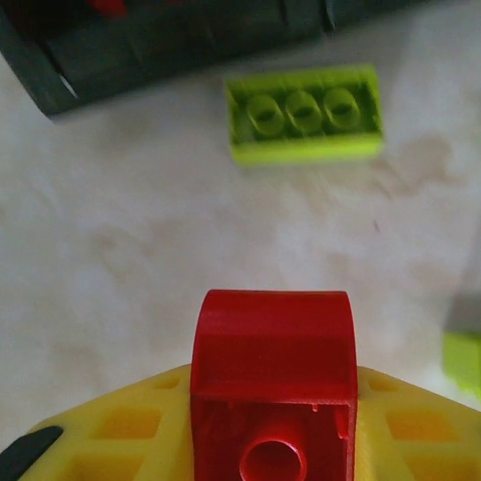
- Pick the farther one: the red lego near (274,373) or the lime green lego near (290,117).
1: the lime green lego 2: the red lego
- 1
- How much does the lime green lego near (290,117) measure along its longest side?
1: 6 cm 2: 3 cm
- 1
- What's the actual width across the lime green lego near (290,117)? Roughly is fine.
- 4 cm
